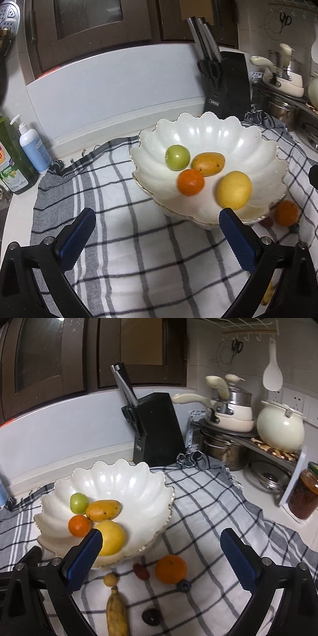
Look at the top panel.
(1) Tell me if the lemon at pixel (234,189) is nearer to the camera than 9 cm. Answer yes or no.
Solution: No.
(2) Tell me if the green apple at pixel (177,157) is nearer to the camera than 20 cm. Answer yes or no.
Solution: No.
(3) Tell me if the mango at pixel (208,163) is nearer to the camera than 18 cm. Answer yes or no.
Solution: No.
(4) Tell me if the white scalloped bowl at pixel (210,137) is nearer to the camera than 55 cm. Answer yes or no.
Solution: Yes.
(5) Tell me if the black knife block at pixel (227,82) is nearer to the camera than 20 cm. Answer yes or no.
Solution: No.
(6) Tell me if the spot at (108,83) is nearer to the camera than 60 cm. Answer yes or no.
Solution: Yes.
